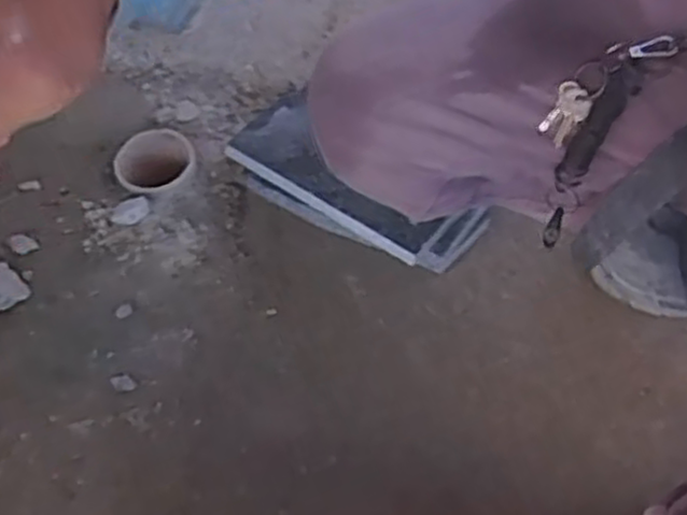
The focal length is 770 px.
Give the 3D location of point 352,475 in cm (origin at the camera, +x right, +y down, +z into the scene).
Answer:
(0.8, 19.0, 65.9)

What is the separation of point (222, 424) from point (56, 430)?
142 millimetres

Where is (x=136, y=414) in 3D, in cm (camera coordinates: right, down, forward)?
(-18.3, 14.1, 69.6)

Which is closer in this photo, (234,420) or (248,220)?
(234,420)

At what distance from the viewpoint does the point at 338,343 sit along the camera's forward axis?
0.74 metres

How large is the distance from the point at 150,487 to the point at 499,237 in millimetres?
419

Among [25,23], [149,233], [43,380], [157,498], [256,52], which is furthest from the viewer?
[256,52]

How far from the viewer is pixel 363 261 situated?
2.602ft

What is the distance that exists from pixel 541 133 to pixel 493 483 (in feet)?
1.01

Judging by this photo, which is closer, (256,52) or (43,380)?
(43,380)

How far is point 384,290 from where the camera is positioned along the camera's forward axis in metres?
0.77

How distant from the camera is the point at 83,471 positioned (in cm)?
66.4

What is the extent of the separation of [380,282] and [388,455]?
186 millimetres

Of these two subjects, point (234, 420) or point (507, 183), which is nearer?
point (507, 183)

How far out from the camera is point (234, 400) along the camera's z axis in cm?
69.7

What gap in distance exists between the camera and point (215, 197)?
2.765 feet

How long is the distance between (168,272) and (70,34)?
504mm

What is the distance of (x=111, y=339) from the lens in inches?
29.47

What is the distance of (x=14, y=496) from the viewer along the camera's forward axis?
657 mm

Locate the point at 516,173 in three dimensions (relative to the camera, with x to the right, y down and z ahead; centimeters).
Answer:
(13.0, -6.3, 57.4)

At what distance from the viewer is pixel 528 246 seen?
794 mm

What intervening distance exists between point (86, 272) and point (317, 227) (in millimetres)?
234

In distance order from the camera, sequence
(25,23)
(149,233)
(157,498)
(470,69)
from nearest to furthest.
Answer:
(25,23), (470,69), (157,498), (149,233)
